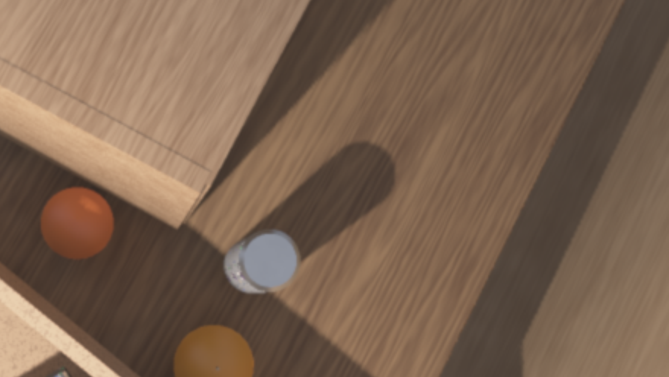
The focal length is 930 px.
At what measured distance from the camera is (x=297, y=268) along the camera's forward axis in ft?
2.58

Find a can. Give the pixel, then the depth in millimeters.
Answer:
[262,262], 777 millimeters

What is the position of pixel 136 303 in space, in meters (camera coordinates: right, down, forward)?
(-0.192, 0.111, 0.881)

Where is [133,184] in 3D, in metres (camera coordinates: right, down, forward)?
(-0.160, -0.003, 0.724)

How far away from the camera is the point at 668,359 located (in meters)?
0.86

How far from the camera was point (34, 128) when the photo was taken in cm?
69.2

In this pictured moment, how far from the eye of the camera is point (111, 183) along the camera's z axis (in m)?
0.79

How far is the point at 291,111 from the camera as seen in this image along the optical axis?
0.94 metres

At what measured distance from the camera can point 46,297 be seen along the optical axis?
86.3cm

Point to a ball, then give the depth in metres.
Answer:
[76,222], 0.813 metres

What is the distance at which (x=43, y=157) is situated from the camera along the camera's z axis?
87.1 centimetres

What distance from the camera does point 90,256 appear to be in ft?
2.76
